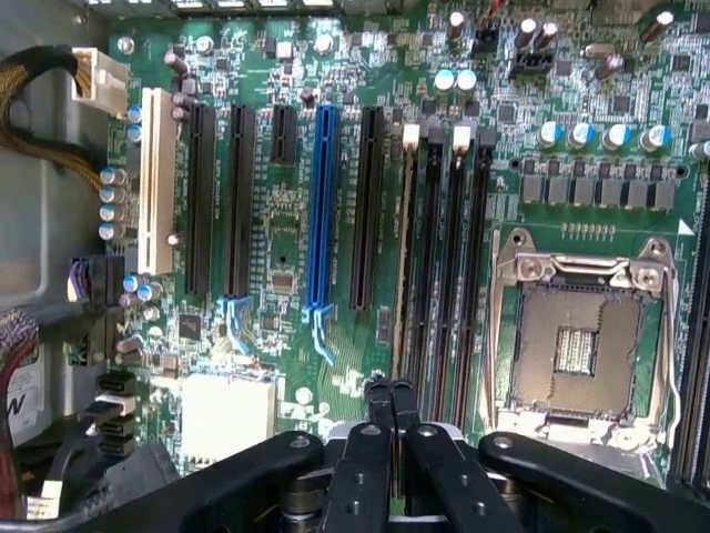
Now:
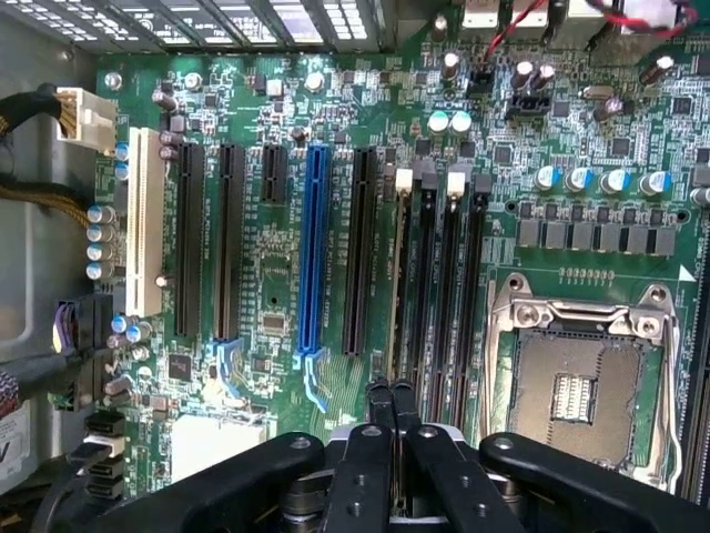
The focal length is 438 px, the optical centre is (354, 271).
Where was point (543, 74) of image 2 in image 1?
[546, 32]
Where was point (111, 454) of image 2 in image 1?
[122, 413]
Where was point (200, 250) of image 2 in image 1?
[210, 210]
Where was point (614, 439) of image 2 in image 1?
[615, 390]
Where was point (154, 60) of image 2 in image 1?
[166, 25]
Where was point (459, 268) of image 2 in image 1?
[464, 224]
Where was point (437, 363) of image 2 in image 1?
[443, 318]
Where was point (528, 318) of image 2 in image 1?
[531, 271]
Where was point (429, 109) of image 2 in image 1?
[435, 69]
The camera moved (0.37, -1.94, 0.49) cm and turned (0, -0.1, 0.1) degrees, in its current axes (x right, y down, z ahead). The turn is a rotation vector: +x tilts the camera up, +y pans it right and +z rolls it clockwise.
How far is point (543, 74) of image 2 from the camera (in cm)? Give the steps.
Same point in image 1: (546, 32)
Lens distortion: small
Without the rotation = (546, 32) rotated by (0, 0.1, -0.1) degrees = (546, 31)
Shift in y = 31 - 74 = -43 px
Pixels from centre = 31 - 271 = -240 px
Depth = (focal length * move down - pixels from centre * move ahead) / shift = (438 * (-1.94) - (-240) * 0.49) / (-43) = (-849.72 - (-117.6)) / (-43) = -732.12 / (-43) = 17.0 cm
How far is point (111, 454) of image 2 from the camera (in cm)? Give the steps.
Same point in image 1: (122, 413)
Lens distortion: small
Without the rotation = (122, 413) rotated by (0, 0.1, -0.1) degrees = (123, 413)
Shift in y = 413 - 454 = -41 px
Pixels from centre = 413 - 271 = 142 px
Depth = (focal length * move down - pixels from centre * move ahead) / shift = (438 * (-1.94) - 142 * 0.49) / (-41) = (-849.72 - 69.58) / (-41) = -919.3 / (-41) = 22.4 cm
